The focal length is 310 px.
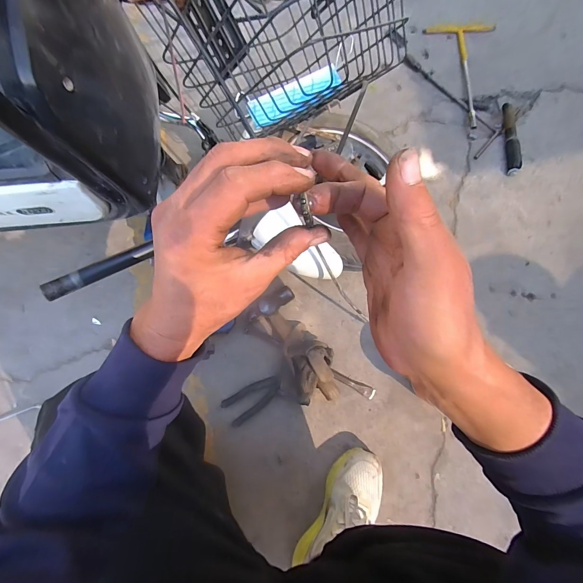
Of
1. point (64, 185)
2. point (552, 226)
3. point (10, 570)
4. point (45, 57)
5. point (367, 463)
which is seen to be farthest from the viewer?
point (552, 226)

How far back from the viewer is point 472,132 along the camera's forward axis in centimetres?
73.6

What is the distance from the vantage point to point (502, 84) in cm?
74.5

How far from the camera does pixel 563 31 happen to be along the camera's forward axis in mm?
736

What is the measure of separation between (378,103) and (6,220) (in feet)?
2.54

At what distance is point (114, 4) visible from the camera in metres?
0.35

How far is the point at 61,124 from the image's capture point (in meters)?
0.27

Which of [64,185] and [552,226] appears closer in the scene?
[64,185]

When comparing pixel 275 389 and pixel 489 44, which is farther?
pixel 489 44

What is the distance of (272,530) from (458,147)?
36.86 inches

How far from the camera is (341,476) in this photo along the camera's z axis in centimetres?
58.9

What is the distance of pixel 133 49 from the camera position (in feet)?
1.27

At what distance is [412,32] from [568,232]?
1.995 ft

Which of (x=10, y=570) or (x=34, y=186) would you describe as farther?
(x=34, y=186)

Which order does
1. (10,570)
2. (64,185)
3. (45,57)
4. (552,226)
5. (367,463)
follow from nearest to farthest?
(10,570) → (45,57) → (64,185) → (367,463) → (552,226)

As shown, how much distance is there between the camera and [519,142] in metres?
0.72

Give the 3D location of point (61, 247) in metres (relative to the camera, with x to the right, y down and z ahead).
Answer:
(-0.529, -0.102, 0.711)

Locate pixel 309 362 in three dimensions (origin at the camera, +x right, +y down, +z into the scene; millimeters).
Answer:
(35, 140, 605)

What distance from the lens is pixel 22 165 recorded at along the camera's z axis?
1.038ft

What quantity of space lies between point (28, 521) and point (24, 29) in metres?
0.36

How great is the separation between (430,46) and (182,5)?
665mm

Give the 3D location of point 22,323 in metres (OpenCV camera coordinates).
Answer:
(-0.598, 0.070, 0.687)
